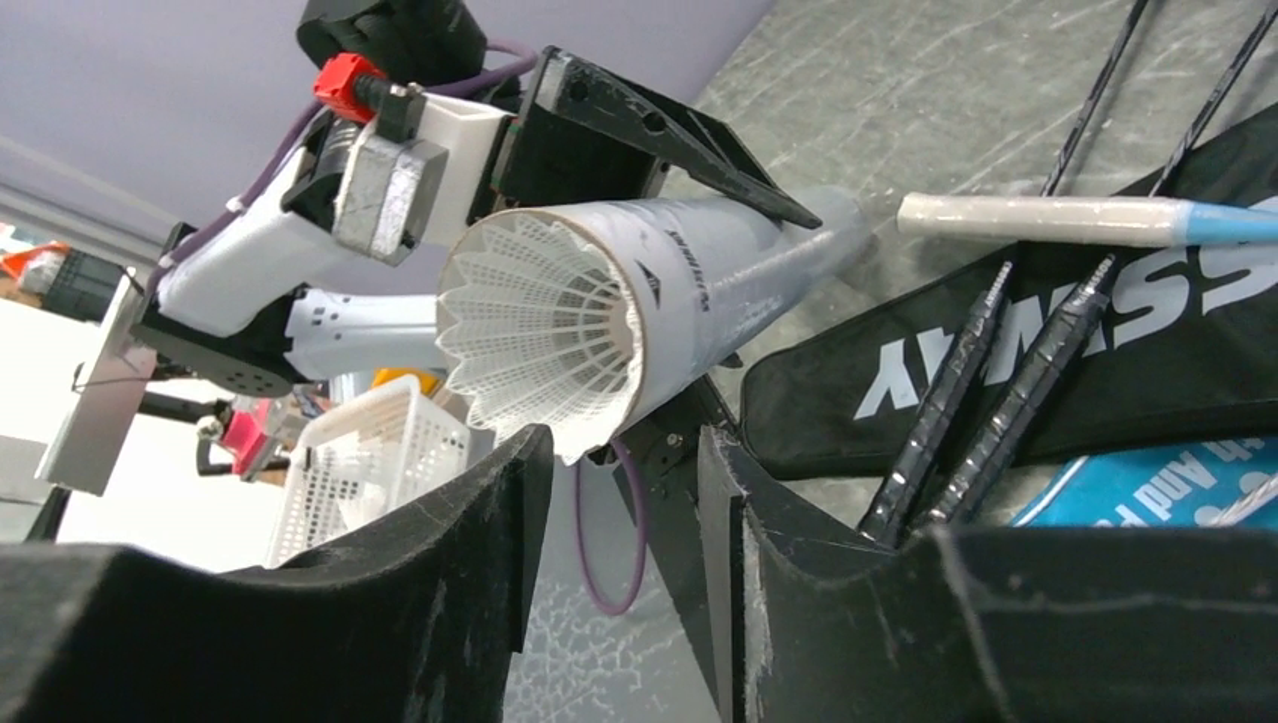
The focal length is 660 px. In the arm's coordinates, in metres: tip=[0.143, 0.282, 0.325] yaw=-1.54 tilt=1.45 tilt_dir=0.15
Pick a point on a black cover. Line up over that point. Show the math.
Black cover: at (1177, 387)
Spot straight below the gripper: (1041, 607)
Gap right in the image ≈ 0.092 m
Gap up in the image ≈ 0.092 m
Image right, in the arm's axes = (cos(yaw), sin(yaw)) = (cos(-1.54), sin(-1.54)) = (0.031, -1.000)
Image up, in the arm's axes = (-sin(yaw), cos(yaw)) = (1.000, 0.031)
Move = gap right × image right + gap up × image up = 0.092 × (0.031, -1.000) + 0.092 × (1.000, 0.031) = (0.095, -0.089) m
Goal = tip + move = (0.143, 0.282) + (0.095, -0.089) = (0.238, 0.193) m
Distance to move = √(0.095² + (-0.089)²) = 0.130 m
Lined up already (within 0.02 m)? 0.130 ≥ 0.02, so no
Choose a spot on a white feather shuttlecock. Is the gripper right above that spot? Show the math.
White feather shuttlecock: at (538, 317)
Spot straight below the gripper: (1041, 607)
Gap right in the image ≈ -0.030 m
Gap up in the image ≈ 0.044 m
Image right, in the arm's axes = (cos(yaw), sin(yaw)) = (cos(-1.54), sin(-1.54)) = (0.031, -1.000)
Image up, in the arm's axes = (-sin(yaw), cos(yaw)) = (1.000, 0.031)
Move = gap right × image right + gap up × image up = -0.030 × (0.031, -1.000) + 0.044 × (1.000, 0.031) = (0.043, 0.031) m
Goal = tip + move = (0.143, 0.282) + (0.043, 0.031) = (0.186, 0.313) m
Distance to move = √(0.043² + 0.031²) = 0.053 m
Lined up (within 0.02 m)? 0.053 ≥ 0.02, so no
